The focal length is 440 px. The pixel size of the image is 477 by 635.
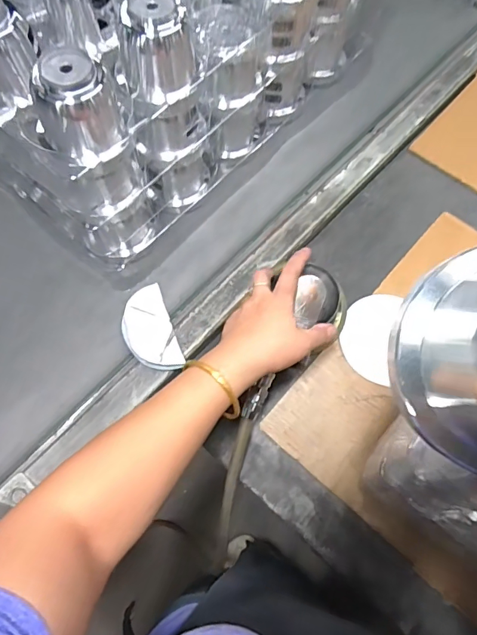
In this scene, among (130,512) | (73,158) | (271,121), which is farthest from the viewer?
(271,121)

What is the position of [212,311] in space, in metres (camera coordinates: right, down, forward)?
(-0.032, -0.007, 0.537)

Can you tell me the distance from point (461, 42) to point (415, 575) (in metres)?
0.830

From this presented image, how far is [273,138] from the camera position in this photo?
0.649 meters

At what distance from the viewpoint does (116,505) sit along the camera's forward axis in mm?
298

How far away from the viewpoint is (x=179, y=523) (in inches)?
44.49

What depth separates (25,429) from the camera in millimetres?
484

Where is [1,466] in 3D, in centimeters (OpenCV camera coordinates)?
(-26.1, 16.5, 47.0)

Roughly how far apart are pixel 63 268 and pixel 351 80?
1.746 feet

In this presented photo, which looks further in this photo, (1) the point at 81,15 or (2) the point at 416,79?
(2) the point at 416,79

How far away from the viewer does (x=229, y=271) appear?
56.4cm

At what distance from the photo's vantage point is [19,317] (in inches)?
20.83

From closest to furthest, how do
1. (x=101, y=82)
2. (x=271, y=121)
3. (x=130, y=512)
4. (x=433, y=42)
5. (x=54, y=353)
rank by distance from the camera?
(x=130, y=512) < (x=101, y=82) < (x=54, y=353) < (x=271, y=121) < (x=433, y=42)

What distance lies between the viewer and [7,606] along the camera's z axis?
0.209m

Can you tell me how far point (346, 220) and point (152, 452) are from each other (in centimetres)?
43.8

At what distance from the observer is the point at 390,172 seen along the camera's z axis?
658mm

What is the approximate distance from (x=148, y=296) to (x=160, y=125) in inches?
7.86

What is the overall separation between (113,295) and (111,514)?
302 mm

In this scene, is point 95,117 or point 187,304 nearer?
point 95,117

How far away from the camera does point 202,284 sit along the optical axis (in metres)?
0.559

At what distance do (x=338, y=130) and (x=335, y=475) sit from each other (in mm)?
495

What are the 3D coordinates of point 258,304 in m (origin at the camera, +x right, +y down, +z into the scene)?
(0.020, -0.013, 0.435)

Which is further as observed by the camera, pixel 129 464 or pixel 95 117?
pixel 95 117
